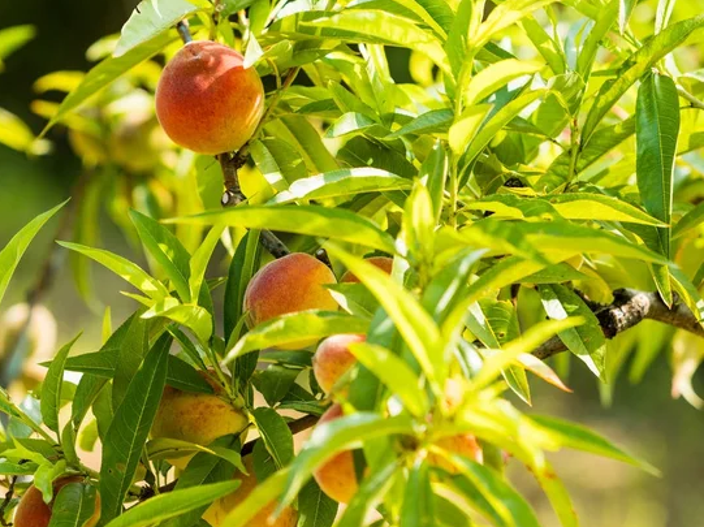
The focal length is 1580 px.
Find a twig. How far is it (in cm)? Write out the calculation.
Pixel: (240, 198)
Edges: (219, 155), (279, 256)
Apparent span = √((279 - 219)² + (256 - 155)²) = 117 px
Physical span ≈ 7.1 cm
Depth = focal length · physical span / apparent span = 1580 · 7.1 / 117 = 95.9 cm
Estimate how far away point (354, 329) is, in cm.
73.2
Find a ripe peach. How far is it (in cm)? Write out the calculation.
Pixel: (208, 99)
Edges: (190, 43), (227, 151)
Apparent span = √((227 - 190)² + (151 - 43)²) = 114 px
Physical span ≈ 6.5 cm
Depth = focal length · physical span / apparent span = 1580 · 6.5 / 114 = 90.1 cm
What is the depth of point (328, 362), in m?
0.75
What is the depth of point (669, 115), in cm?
85.6
